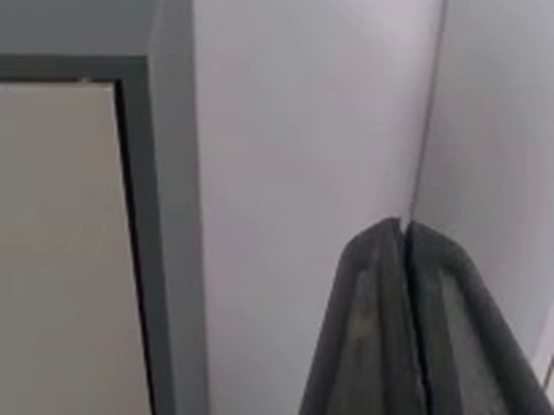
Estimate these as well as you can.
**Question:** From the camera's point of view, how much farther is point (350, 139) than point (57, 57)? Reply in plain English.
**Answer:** Measured from the camera, point (350, 139) sits behind point (57, 57) by 31.8 centimetres.

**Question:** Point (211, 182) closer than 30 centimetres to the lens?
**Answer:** No.

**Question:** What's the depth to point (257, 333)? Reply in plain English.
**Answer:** Along the camera's viewing axis, point (257, 333) is 73.1 centimetres out.

